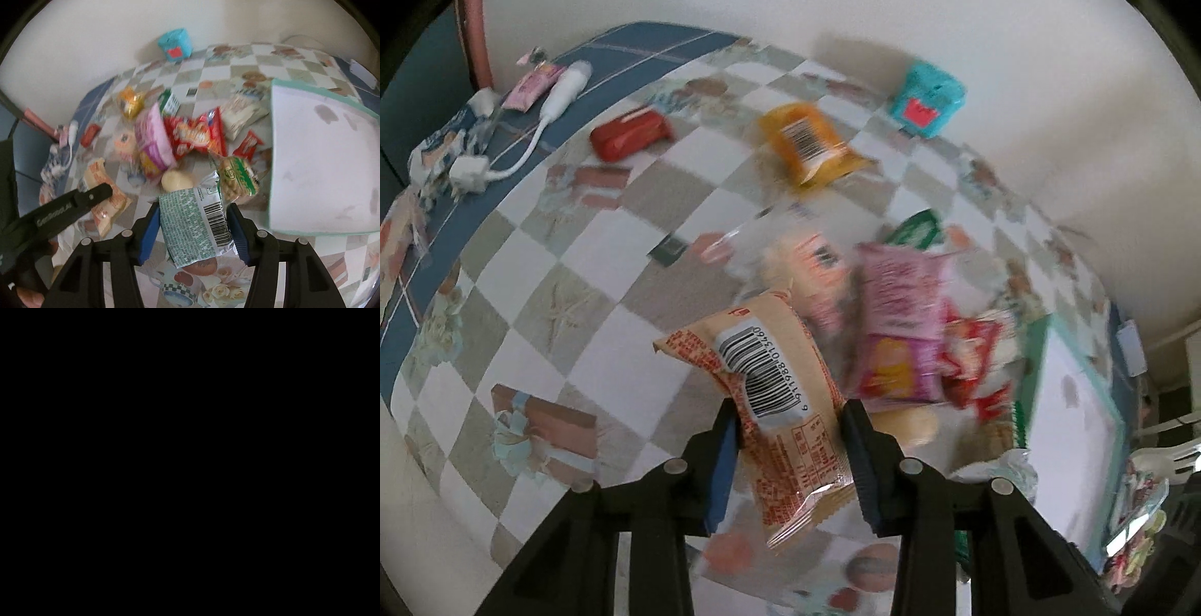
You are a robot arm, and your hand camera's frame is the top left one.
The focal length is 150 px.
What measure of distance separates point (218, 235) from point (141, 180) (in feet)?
0.570

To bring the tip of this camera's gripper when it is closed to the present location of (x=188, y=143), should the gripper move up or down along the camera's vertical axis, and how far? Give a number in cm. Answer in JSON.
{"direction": "up", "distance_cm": 6.5}

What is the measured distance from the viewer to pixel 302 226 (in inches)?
5.14

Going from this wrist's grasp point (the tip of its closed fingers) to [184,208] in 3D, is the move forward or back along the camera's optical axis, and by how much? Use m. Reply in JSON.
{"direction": "back", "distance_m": 0.026}

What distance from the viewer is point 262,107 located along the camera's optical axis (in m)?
0.208

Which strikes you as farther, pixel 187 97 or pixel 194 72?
pixel 194 72

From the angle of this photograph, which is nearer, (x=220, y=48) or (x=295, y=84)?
(x=295, y=84)

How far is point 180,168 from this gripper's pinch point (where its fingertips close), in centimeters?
9.4

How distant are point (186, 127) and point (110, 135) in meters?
0.227

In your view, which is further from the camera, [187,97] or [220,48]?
[220,48]

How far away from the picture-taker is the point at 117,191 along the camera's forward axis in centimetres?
15.5

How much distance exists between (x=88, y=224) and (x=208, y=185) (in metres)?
0.292

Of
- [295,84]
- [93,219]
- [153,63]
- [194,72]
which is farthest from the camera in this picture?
[153,63]

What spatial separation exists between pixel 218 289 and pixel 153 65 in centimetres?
57.5

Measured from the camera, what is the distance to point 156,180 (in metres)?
0.191

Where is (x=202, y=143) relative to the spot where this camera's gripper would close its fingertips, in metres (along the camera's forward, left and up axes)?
(0.052, -0.011, 0.065)

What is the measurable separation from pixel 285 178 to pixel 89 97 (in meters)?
0.778

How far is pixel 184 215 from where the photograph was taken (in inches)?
3.99

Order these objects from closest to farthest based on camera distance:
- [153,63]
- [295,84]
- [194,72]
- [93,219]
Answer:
[295,84] → [93,219] → [194,72] → [153,63]

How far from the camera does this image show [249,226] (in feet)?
0.259

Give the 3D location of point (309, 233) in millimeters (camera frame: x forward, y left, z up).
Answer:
(123, -144, -81)

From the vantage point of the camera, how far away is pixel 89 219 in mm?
241

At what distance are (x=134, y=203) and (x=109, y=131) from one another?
0.699 feet

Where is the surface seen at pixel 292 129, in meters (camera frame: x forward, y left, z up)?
(0.177, -0.150, 0.057)

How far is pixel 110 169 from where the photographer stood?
0.265 meters

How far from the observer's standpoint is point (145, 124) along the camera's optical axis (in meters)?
0.184

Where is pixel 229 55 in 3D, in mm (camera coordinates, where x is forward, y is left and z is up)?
(292, -96, 293)
